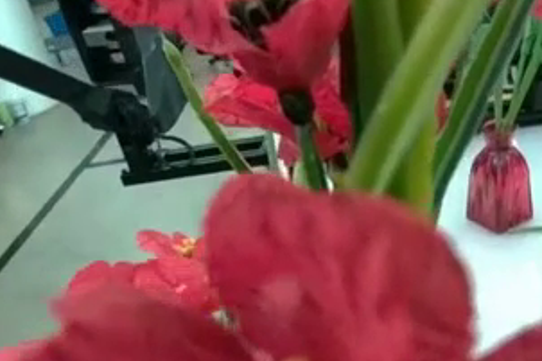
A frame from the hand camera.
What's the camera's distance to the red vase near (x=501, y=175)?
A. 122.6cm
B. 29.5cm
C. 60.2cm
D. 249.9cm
C
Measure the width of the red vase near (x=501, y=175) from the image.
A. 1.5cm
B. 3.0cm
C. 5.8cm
C
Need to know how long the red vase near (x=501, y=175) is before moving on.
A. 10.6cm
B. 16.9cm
A
